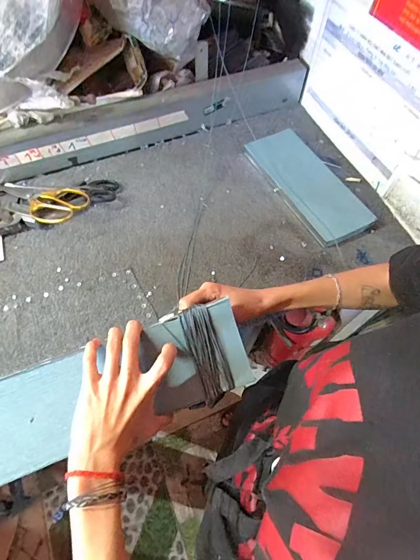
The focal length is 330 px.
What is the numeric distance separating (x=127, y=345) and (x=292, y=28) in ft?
2.289

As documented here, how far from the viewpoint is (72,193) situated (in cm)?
57.4

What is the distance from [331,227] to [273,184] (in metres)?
0.135

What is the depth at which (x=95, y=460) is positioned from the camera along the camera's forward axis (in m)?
0.302

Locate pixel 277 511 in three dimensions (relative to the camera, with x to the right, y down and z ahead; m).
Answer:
(0.046, 0.159, 0.231)

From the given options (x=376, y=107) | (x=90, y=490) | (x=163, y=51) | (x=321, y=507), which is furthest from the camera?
(x=163, y=51)

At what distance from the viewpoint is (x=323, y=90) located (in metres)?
0.648

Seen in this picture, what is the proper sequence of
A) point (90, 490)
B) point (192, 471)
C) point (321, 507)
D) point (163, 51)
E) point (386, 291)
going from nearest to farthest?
point (321, 507)
point (90, 490)
point (386, 291)
point (163, 51)
point (192, 471)

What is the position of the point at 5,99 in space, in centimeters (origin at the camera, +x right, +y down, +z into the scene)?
(-33.0, -29.3, 52.9)

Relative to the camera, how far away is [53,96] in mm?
522

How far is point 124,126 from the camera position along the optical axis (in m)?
0.604

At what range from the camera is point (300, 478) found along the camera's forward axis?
233mm

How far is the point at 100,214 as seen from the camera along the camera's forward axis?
581 millimetres

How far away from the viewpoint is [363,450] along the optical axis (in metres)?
0.218

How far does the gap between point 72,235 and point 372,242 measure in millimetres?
509

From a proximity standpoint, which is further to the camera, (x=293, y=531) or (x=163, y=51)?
(x=163, y=51)

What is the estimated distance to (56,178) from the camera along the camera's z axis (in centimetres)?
61.5

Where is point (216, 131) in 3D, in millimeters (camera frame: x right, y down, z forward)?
(13, -308, 679)

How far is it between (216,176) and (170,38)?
0.805ft

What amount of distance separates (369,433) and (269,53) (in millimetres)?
724

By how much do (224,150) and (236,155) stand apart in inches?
1.09

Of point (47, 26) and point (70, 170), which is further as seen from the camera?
point (70, 170)

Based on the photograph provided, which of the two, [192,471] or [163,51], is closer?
[163,51]
